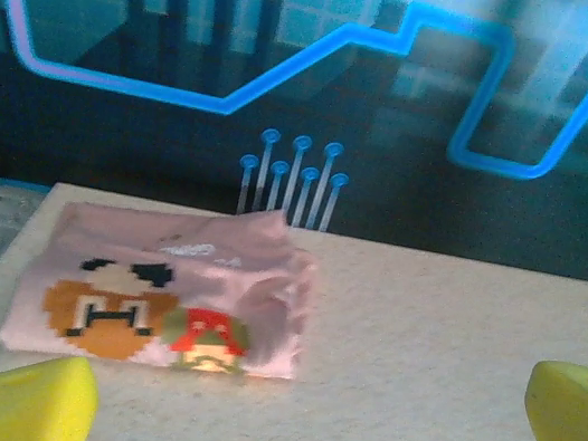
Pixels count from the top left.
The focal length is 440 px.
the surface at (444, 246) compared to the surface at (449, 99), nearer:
the surface at (449, 99)
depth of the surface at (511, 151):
19.6 in
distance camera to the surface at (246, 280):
17.0 in
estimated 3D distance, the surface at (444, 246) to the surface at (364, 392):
10.2 in
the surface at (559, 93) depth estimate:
17.8 in
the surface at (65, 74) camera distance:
18.0 in
